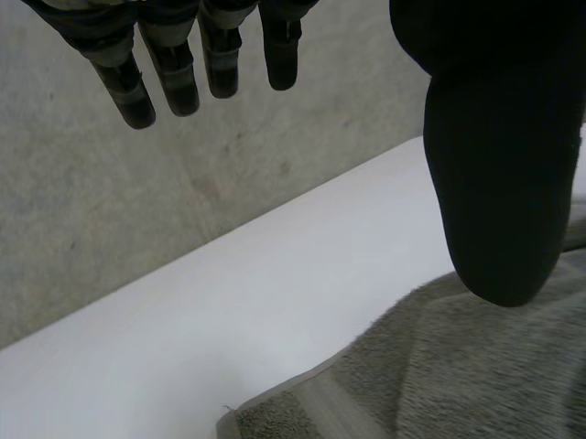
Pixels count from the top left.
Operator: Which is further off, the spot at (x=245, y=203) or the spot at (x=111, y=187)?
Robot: the spot at (x=245, y=203)
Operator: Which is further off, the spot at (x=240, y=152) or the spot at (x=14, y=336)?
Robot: the spot at (x=240, y=152)
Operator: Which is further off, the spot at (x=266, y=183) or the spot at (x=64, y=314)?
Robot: the spot at (x=266, y=183)
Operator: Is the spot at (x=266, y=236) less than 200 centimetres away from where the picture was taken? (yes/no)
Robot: yes
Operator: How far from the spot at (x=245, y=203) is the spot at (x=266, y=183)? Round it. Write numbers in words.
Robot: six centimetres
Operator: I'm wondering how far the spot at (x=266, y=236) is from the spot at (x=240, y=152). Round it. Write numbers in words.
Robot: eighteen centimetres
